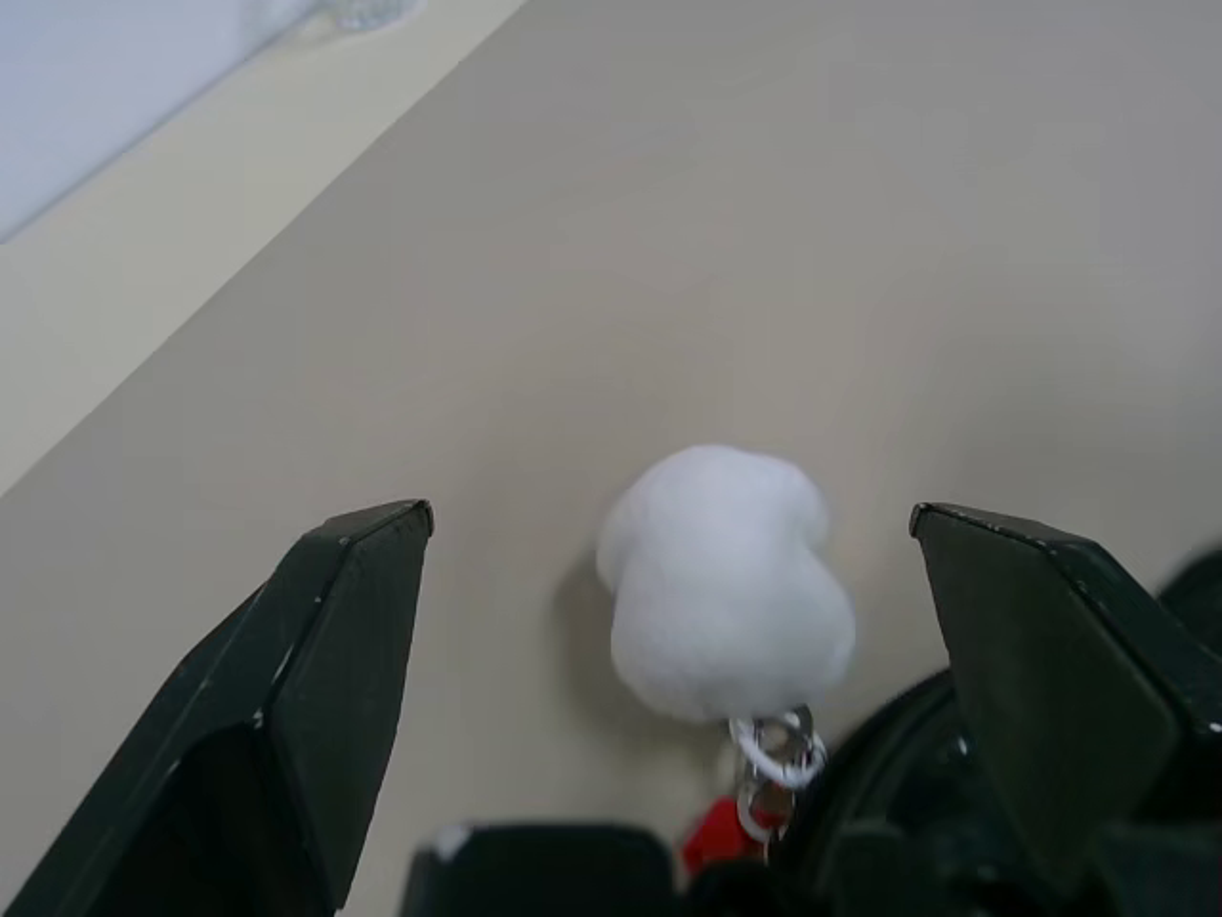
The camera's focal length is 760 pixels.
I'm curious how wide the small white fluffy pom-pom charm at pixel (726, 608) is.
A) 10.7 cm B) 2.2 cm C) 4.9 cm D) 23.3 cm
C

